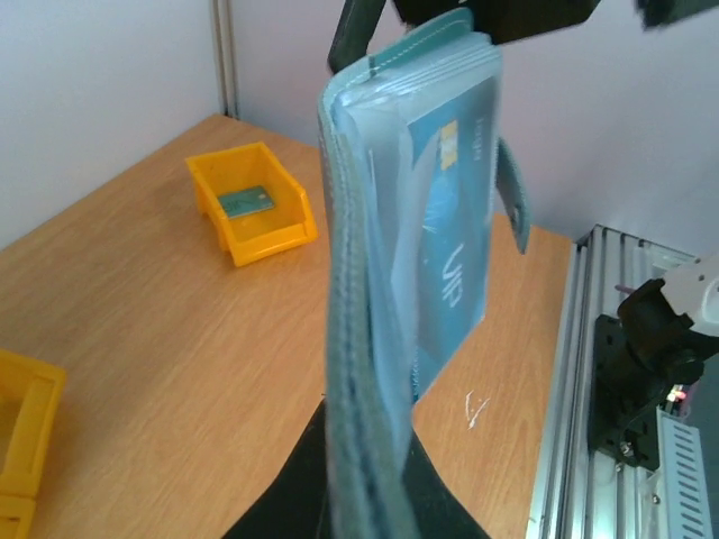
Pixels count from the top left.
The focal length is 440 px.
Q: Is the spot at (654, 374) or is the spot at (42, 265) the farther one from the camera?
A: the spot at (42, 265)
Q: How far does the camera sit from the spot at (210, 441) in inches? No need to be exact.
A: 17 inches
Q: 30 inches — is the spot at (28, 420) closer than that to the camera?
A: yep
